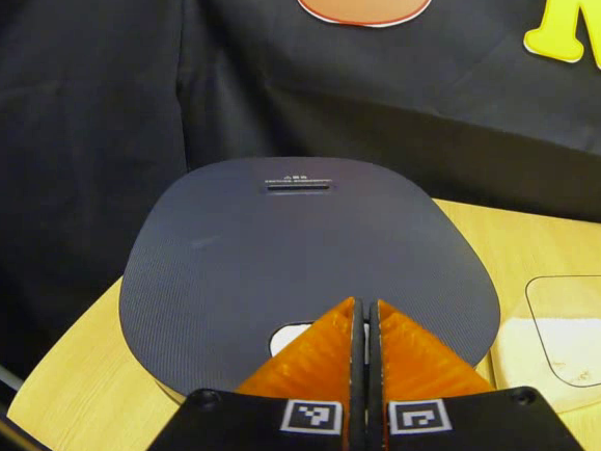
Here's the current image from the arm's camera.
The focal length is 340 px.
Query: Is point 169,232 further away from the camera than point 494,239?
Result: Nope
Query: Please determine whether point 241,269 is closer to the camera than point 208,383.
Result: Nope
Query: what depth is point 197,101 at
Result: About 27.7 inches
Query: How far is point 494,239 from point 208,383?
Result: About 20.2 inches
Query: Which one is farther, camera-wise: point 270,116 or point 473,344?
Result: Point 270,116
